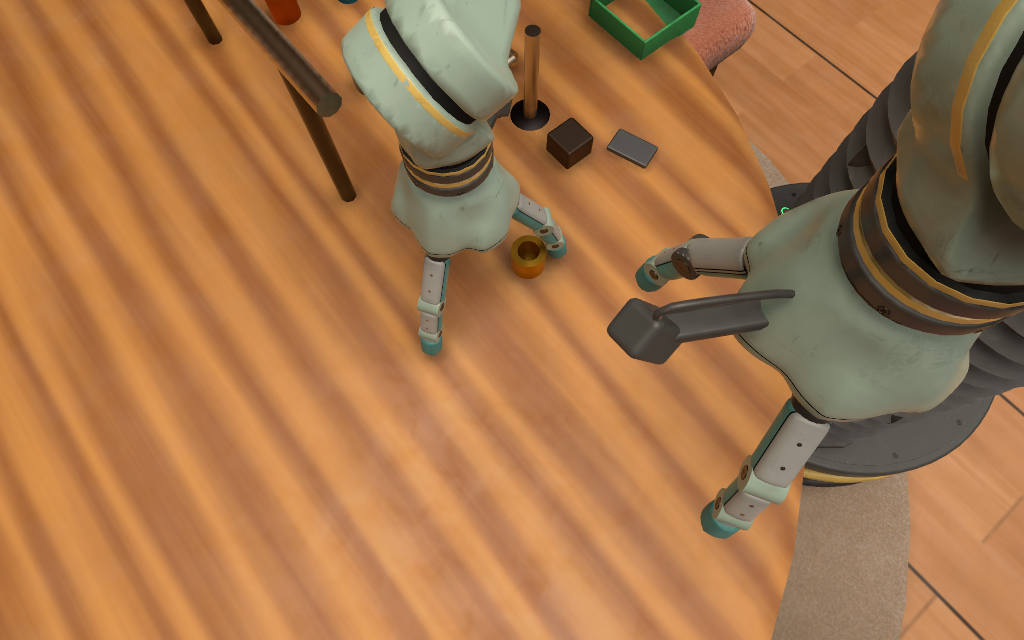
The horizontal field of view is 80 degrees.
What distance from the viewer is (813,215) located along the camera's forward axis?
0.775ft

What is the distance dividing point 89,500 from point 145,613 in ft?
0.34

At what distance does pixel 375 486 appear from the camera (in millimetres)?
503

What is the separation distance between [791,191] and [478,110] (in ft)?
3.31

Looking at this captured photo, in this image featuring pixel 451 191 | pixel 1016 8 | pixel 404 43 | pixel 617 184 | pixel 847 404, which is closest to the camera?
pixel 1016 8

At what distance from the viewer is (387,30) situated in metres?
0.30

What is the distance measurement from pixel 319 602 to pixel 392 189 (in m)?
0.37

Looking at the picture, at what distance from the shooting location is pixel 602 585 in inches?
18.71

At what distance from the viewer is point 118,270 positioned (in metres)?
0.57

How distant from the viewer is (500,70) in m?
0.32

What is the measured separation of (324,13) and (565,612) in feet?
2.16

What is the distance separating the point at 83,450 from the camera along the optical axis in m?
0.52

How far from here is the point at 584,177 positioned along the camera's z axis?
60.8 cm

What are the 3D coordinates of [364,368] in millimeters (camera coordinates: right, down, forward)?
(-130, 43, 539)

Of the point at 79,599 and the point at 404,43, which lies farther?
the point at 79,599

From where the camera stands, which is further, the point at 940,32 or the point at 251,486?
the point at 251,486

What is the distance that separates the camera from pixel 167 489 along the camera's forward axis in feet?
1.65

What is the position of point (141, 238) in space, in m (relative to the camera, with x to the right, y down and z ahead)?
(-0.355, -0.078, 0.586)

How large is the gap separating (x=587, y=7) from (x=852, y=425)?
2.159ft

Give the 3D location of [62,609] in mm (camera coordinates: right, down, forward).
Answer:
(-346, 223, 471)

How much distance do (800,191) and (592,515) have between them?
0.91m

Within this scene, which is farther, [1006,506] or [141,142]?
[1006,506]

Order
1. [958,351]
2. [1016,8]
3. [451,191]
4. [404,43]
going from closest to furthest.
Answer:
1. [1016,8]
2. [958,351]
3. [404,43]
4. [451,191]
